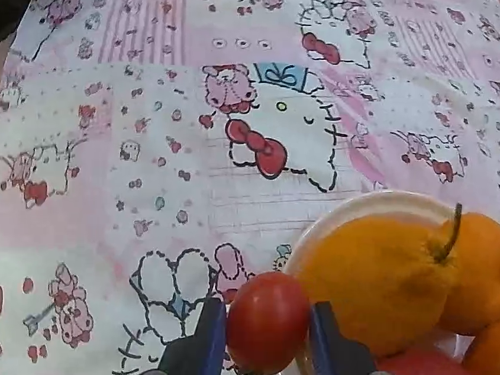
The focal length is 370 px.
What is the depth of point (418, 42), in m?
0.371
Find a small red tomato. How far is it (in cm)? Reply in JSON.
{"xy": [268, 322], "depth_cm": 11.2}
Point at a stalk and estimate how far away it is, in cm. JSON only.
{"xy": [455, 228], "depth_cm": 15.0}
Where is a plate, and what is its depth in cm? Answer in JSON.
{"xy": [354, 202], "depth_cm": 24.9}
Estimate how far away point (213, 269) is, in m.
0.232
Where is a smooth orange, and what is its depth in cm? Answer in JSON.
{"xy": [486, 271], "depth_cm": 19.1}
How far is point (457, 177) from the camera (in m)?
0.295
